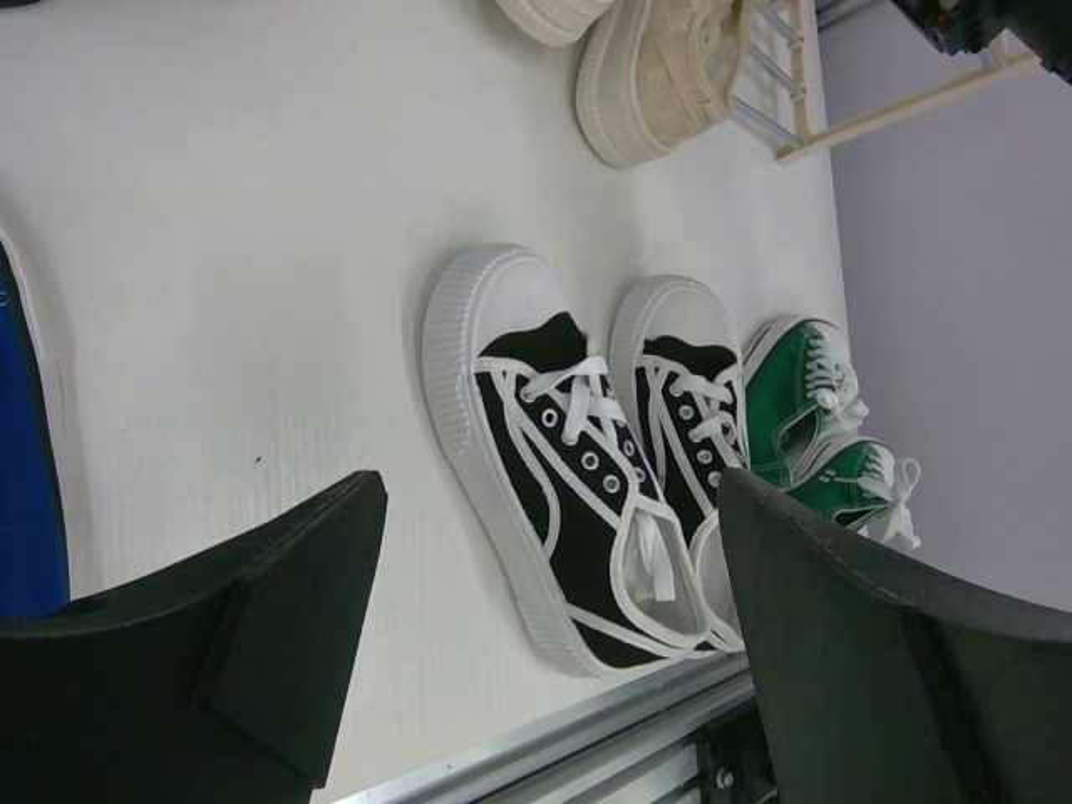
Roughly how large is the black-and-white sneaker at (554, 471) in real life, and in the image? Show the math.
True size ~ 23.0 cm
Opposite edges: (456, 259), (642, 662)
Size in the image = sqrt((642 - 456)**2 + (662 - 259)**2) = 444 px
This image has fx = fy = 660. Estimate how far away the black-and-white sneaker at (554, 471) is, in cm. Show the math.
Distance = focal length * true size / size in the image = 660 * 23.0 / 444 = 34.2 cm
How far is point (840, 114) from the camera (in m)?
0.791
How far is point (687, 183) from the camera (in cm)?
53.2
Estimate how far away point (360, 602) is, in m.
0.132
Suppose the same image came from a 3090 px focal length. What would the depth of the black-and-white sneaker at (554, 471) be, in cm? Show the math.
Distance = focal length * true size / size in the image = 3090 * 23.0 / 444 = 160.1 cm
